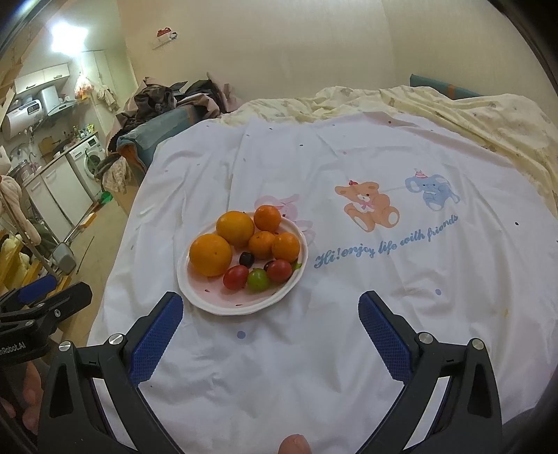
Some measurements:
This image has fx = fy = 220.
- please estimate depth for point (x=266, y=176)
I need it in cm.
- The depth is 49 cm.
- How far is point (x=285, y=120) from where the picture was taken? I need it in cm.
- Looks like 81 cm.
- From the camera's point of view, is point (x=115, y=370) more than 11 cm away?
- nope
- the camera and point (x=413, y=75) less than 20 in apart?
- nope
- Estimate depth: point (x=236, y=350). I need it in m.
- Around 0.22 m.
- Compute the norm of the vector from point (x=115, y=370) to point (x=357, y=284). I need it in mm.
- Looks like 260 mm.
